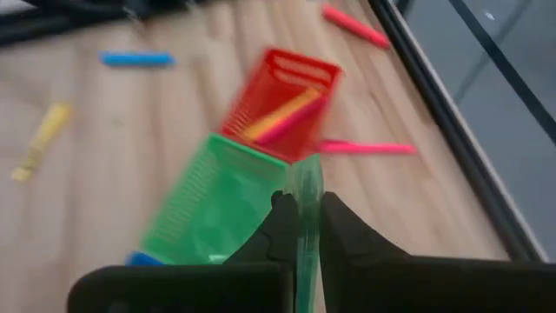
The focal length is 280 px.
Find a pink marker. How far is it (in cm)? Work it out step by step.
Position in the image: (331, 146)
Endpoints: (319, 146), (413, 149)
Size in pixels = √((413 - 319)² + (149 - 146)²) = 94 px
Actual size ≈ 12.8 cm
Depth = focal length × actual size / size in pixels = 280 × 12.8 / 94 = 38.1 cm
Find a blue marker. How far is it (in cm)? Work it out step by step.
Position in the image: (115, 59)
Endpoints: (101, 59), (174, 59)
Size in pixels = 174 - 101 = 73 px
Actual size ≈ 12.7 cm
Depth = focal length × actual size / size in pixels = 280 × 12.7 / 73 = 48.7 cm
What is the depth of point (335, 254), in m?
0.068
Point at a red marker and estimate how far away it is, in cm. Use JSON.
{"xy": [336, 16], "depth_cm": 47.5}
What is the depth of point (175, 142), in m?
0.413
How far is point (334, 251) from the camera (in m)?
0.069
